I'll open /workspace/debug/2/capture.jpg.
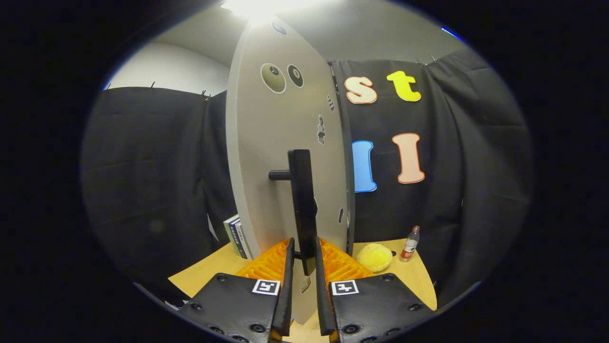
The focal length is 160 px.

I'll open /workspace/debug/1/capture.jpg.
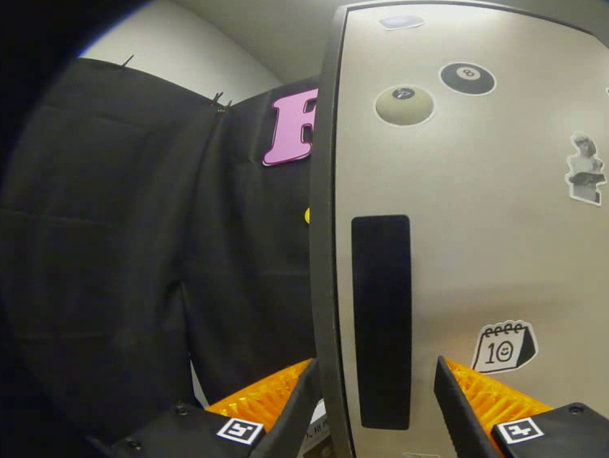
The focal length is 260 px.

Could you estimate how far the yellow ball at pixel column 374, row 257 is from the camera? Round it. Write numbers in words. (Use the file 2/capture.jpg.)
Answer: twenty inches
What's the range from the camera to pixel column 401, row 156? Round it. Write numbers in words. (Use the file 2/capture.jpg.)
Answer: twenty-seven inches
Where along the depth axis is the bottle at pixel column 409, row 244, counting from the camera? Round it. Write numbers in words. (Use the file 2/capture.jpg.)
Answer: nineteen inches
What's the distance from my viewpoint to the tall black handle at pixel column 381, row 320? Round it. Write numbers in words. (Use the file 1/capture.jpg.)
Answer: six inches
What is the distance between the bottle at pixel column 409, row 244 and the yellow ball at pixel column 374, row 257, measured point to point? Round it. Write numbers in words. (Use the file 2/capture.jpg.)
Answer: six inches
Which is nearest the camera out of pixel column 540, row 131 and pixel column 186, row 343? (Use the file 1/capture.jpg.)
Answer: pixel column 540, row 131
